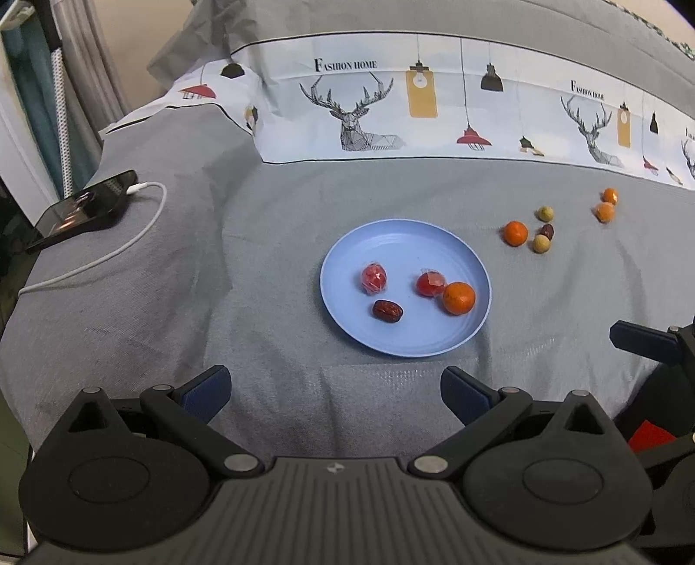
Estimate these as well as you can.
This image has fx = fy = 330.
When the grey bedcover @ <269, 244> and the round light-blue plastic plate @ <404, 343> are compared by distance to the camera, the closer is the round light-blue plastic plate.
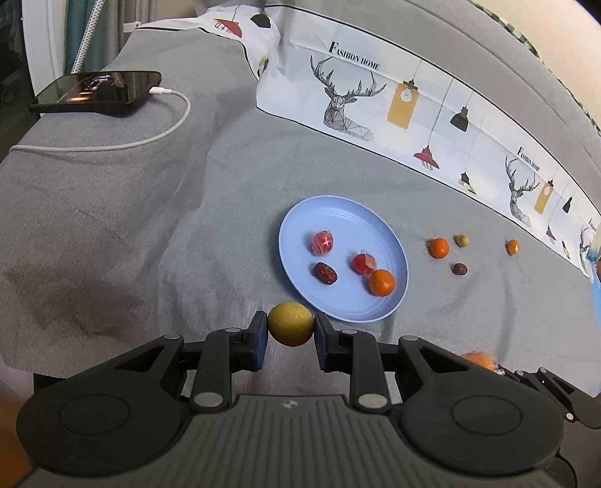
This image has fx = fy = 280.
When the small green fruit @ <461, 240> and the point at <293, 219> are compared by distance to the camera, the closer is the point at <293, 219>.
